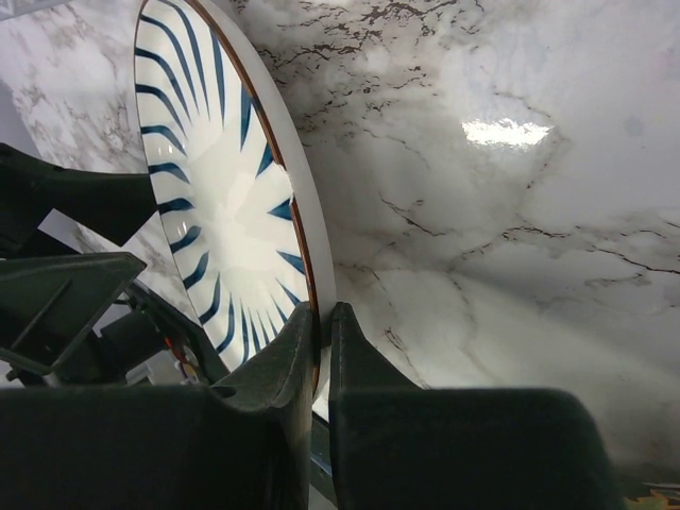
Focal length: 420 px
[request] What's the straight distance from the spot at (45, 17) over to the spot at (40, 264)?
A: 12.5 centimetres
B: 42.3 centimetres
C: 6.8 centimetres
D: 23.0 centimetres
[reply] D: 23.0 centimetres
[request] Camera-to-spot at (502, 301) range?
A: 29.6 centimetres
B: 121.8 centimetres
C: 60.0 centimetres
D: 14.6 centimetres
[reply] D: 14.6 centimetres
[request] Is the spot at (45, 17) nearer to the point the photo was taken from than the spot at (394, 20)?
A: No
B: Yes
[reply] A: No
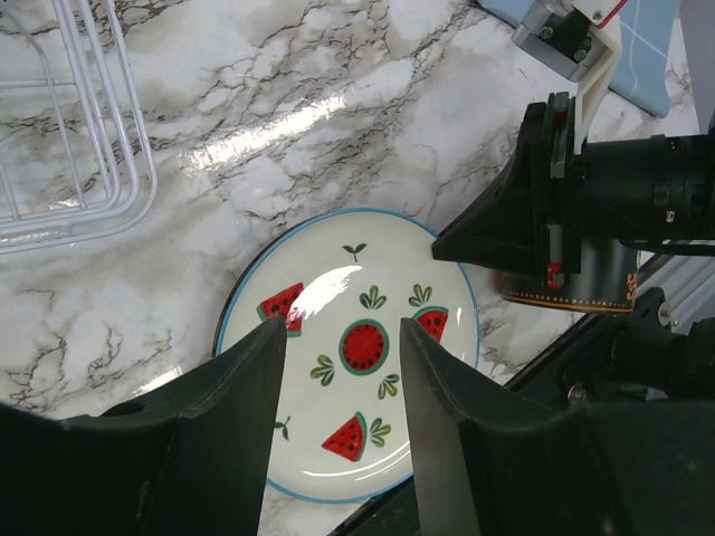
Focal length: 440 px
[request] What's the straight distance from the spot at (470, 257) over to the spot at (85, 123)?
A: 25.4 centimetres
B: 11.6 centimetres
[reply] A: 25.4 centimetres
[request] Camera-to-spot at (327, 415) range?
A: 51.3 centimetres
B: 18.5 centimetres
C: 85.3 centimetres
D: 30.8 centimetres
[reply] D: 30.8 centimetres
[request] Is the spot at (85, 123) nearer to the point the photo was taken from than the spot at (470, 257)?
A: Yes
B: No
[reply] A: Yes
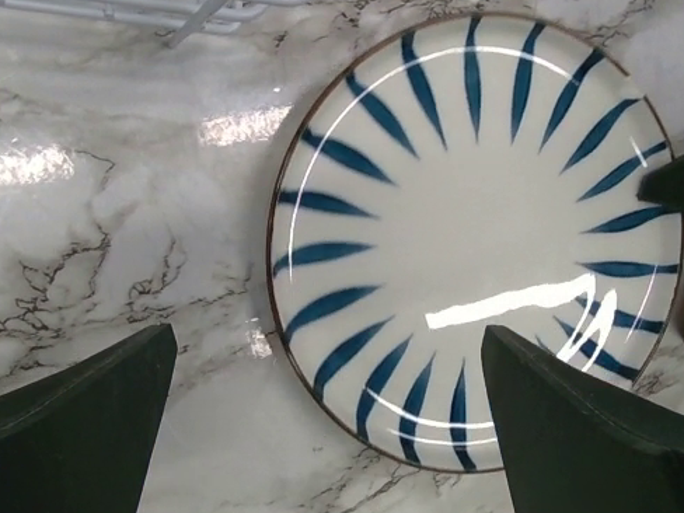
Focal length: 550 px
[request] What's the straight distance from the spot at (135, 94) over to the spot at (300, 11)?
A: 7.6 centimetres
B: 12.0 centimetres
[reply] A: 7.6 centimetres
[request] Camera-to-spot at (602, 267) range?
A: 26.8 centimetres
B: 44.3 centimetres
C: 73.1 centimetres
D: 16.3 centimetres
[reply] A: 26.8 centimetres
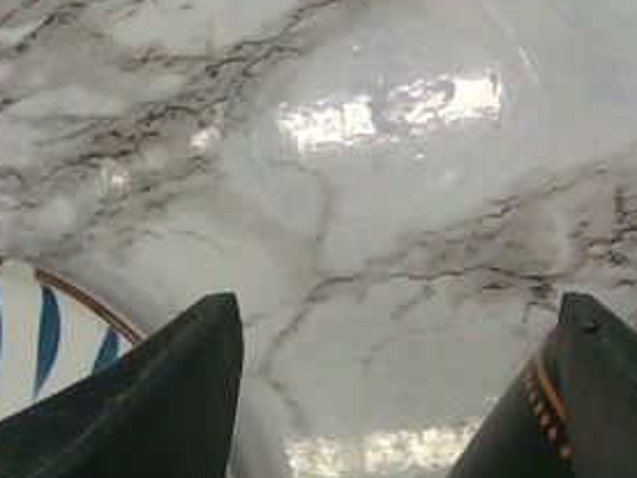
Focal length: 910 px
[request] What's the straight distance from the spot at (282, 239) over to the spot at (511, 1)?
A: 10.1 centimetres
B: 5.2 centimetres
[reply] A: 10.1 centimetres
[request] Camera-to-spot at (75, 26) range?
A: 31.0 centimetres
B: 57.5 centimetres
C: 16.7 centimetres
D: 9.0 centimetres
[reply] A: 31.0 centimetres
